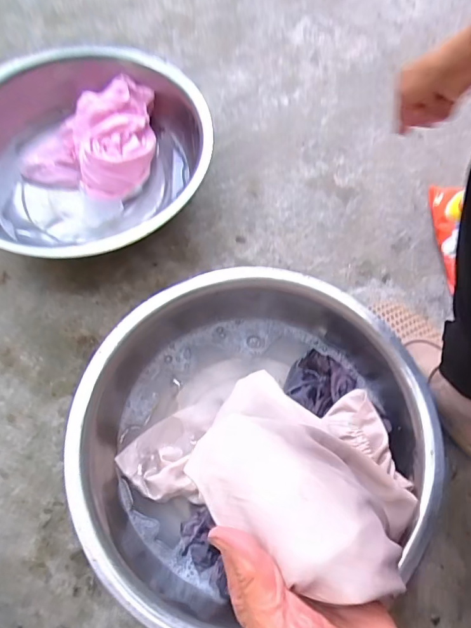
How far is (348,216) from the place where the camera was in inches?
27.86

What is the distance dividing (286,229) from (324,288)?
0.681 feet

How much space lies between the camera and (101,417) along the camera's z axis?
20.67 inches

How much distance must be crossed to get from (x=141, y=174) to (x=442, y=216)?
0.472 metres

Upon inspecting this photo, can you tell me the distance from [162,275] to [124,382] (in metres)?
0.181

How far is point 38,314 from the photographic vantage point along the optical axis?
0.615m

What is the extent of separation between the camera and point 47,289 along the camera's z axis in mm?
630

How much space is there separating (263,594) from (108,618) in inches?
14.11

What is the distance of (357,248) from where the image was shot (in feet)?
2.231

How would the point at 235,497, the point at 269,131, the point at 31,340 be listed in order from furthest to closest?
the point at 269,131 → the point at 31,340 → the point at 235,497

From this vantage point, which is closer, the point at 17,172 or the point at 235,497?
the point at 235,497

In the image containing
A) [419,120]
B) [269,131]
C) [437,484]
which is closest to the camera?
[437,484]

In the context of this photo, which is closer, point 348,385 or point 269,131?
point 348,385

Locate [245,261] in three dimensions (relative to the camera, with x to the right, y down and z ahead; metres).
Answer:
(0.015, -0.081, 0.662)

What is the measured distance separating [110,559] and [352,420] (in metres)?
0.285

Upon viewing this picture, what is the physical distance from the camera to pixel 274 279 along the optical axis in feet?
1.718

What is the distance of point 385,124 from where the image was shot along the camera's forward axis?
30.90 inches

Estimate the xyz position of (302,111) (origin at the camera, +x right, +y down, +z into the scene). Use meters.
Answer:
(0.127, -0.384, 0.820)

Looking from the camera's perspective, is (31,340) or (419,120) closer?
(419,120)

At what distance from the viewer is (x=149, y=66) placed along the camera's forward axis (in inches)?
26.90

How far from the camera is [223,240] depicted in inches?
26.56

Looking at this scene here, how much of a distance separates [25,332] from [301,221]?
44.8 cm

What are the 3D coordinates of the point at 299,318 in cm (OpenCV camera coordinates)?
(8.4, 0.5, 57.0)
